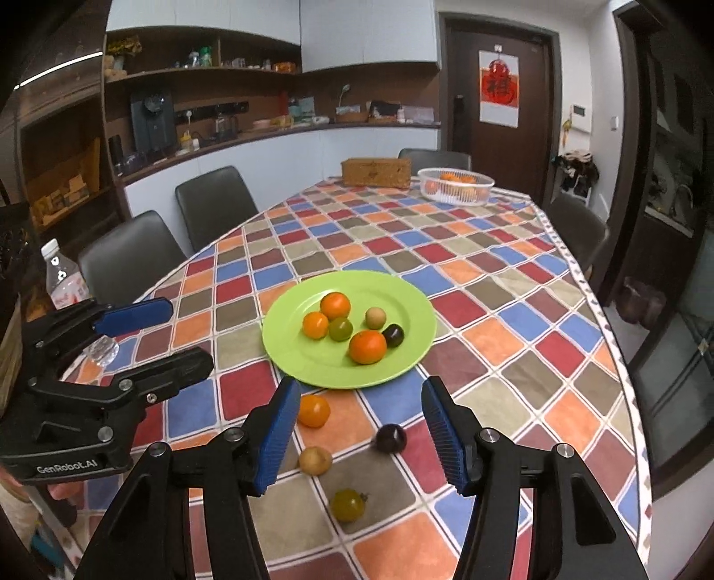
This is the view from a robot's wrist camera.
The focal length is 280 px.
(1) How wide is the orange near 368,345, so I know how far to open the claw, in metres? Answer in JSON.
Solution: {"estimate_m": 0.040}
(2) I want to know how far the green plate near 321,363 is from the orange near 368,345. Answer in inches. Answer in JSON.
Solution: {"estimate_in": 2.3}
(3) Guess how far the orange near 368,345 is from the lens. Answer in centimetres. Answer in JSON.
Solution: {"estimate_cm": 28.7}
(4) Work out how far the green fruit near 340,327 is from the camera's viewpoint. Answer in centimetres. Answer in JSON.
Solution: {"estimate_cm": 32.5}
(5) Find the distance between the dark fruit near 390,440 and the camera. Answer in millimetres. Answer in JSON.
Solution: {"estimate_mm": 216}
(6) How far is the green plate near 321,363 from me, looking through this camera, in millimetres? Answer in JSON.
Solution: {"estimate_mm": 302}
